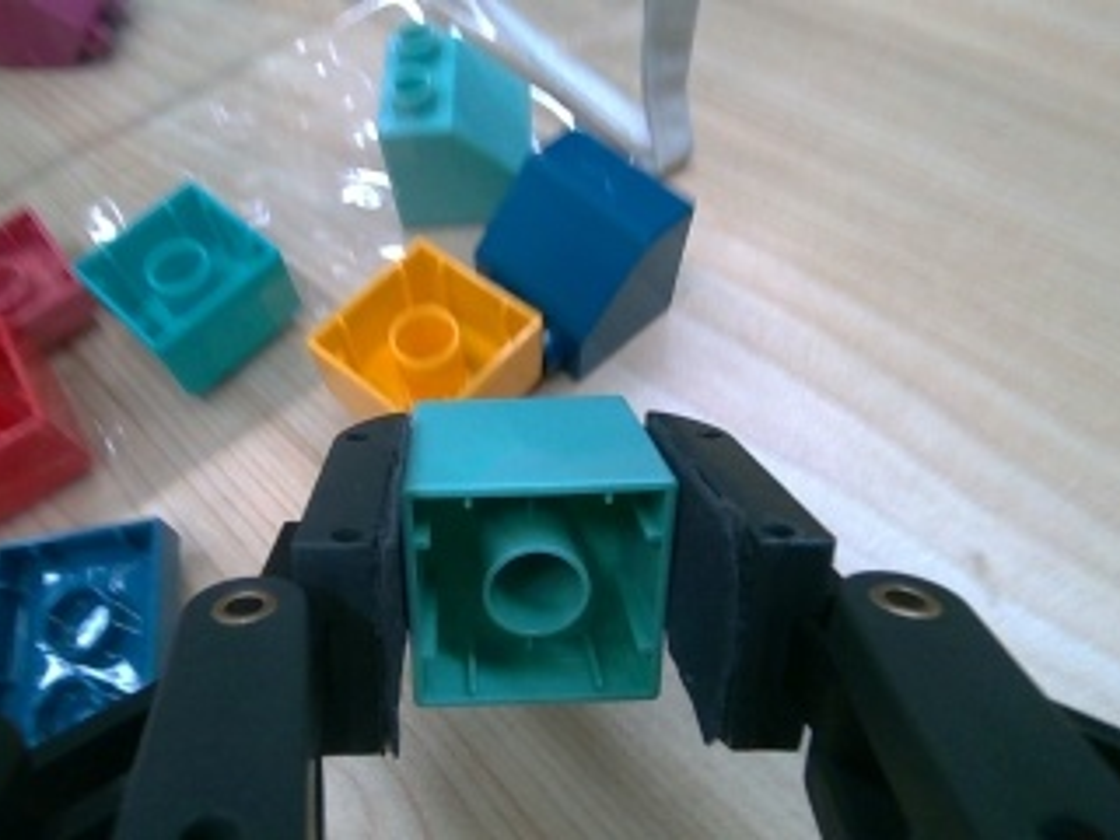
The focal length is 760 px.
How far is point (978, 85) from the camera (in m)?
0.188
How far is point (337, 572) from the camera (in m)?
0.072
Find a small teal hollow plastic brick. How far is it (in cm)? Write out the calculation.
Position in the image: (190, 278)
Endpoints: (136, 222), (258, 348)
Apparent size = √((258 - 136)² + (348 - 222)²) = 175 px
Real size ≈ 3.6 cm
Depth = focal length · real size / apparent size = 760 · 3.6 / 175 = 15.6 cm
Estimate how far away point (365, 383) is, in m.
0.137
